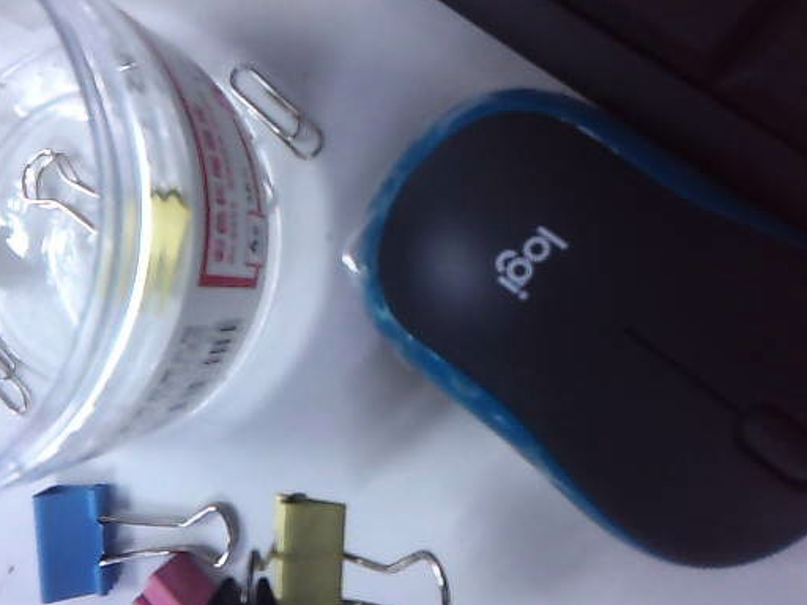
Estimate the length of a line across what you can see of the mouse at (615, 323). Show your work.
Real size ≈ 5.4 cm
Edges: (532, 462), (705, 176)
Apparent size = √((705 − 532)² + (462 − 176)²) = 334 px
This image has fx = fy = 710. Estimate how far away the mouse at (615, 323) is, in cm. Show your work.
Distance from the camera = focal length × real size ÷ apparent size = 710 × 5.4 ÷ 334 = 11.5 cm
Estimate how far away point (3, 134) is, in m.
0.182
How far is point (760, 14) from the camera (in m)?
0.115
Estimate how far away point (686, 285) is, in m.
0.108
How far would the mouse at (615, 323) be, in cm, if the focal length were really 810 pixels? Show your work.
Distance from the camera = focal length × real size ÷ apparent size = 810 × 5.4 ÷ 334 = 13.1 cm
